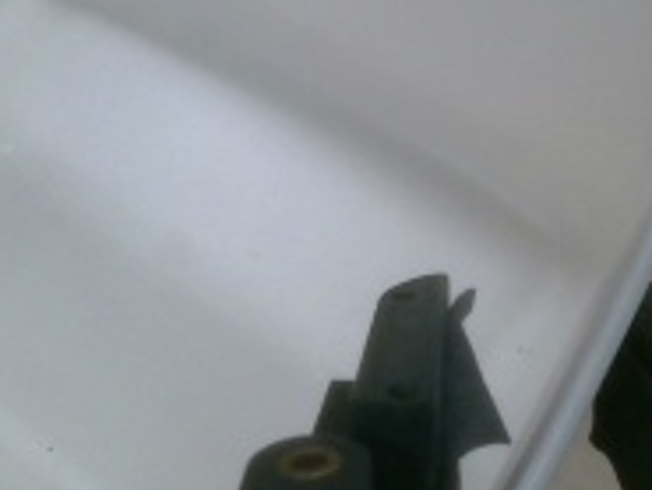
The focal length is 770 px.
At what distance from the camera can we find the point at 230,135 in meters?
0.272

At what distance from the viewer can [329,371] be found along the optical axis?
227 mm

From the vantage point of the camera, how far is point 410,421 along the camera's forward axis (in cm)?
7.3

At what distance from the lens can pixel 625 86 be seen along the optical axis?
0.201 m

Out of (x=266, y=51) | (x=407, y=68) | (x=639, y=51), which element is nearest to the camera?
(x=639, y=51)

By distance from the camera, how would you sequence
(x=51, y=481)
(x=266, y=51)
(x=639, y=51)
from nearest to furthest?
(x=639, y=51) < (x=51, y=481) < (x=266, y=51)

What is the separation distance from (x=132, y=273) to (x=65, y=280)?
0.020 m

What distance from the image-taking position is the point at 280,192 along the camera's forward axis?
26.0 centimetres

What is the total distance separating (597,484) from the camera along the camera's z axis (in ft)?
0.674

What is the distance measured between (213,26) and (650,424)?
239 millimetres

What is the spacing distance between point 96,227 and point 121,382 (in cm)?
5.3

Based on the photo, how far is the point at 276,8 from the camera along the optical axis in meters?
0.265

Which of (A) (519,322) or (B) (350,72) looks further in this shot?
(B) (350,72)

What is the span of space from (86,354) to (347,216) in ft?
0.290

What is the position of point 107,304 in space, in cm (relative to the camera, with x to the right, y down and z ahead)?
(-6.4, 1.9, 24.6)

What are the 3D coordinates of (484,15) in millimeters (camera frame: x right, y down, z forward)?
(46, -66, 220)

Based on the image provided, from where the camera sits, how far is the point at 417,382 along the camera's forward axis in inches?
3.04

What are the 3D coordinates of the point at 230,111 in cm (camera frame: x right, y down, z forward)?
(-3.1, -4.6, 27.6)

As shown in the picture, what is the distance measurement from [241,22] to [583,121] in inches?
4.92

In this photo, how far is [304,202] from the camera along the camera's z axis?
0.258 meters

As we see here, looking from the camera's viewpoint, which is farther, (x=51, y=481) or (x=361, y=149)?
(x=361, y=149)

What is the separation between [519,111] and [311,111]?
0.077m

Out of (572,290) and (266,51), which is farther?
(266,51)
